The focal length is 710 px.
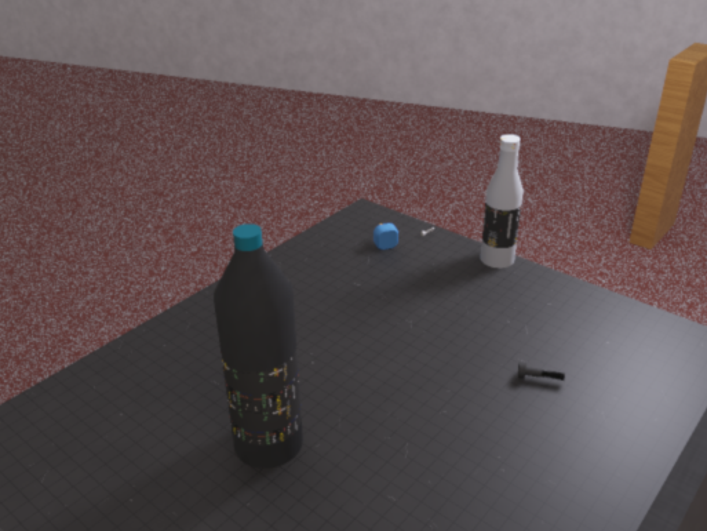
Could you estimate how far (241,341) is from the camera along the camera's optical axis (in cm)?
77.4

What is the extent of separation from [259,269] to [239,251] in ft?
0.10

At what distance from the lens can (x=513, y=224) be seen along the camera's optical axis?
1207 mm

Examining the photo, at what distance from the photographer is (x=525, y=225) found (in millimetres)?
2783

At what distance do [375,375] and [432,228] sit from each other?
42.5 centimetres

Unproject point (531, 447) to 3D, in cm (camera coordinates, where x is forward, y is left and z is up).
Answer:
(90.4, -22.4, -22.9)

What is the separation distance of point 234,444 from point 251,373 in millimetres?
143

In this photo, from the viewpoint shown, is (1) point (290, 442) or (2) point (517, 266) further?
(2) point (517, 266)

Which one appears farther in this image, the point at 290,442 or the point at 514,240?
the point at 514,240

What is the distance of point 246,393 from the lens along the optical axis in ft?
2.68

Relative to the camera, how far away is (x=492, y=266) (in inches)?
49.34

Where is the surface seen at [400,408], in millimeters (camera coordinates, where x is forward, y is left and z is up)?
(964, -63, -193)

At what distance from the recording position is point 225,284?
76.3 cm

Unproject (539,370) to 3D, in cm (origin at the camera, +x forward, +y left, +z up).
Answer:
(100.0, -26.0, -14.6)

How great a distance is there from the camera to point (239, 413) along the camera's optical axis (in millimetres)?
840

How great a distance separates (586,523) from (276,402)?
0.38 m

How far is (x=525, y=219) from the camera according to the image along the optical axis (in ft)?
9.25

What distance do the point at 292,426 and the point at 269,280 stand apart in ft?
0.69

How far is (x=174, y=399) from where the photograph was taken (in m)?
0.98

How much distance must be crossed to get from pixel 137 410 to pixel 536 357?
570 mm
